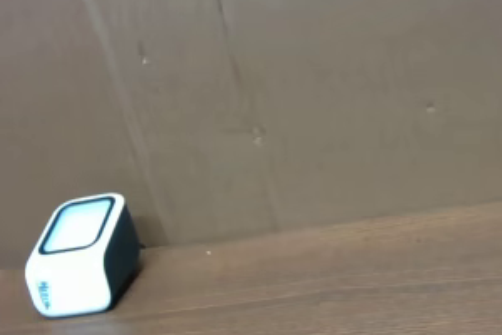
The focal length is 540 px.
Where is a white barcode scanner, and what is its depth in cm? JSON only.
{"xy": [82, 263], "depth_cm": 54.4}
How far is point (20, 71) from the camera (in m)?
0.620
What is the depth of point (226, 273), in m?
0.584
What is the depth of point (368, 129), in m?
0.592
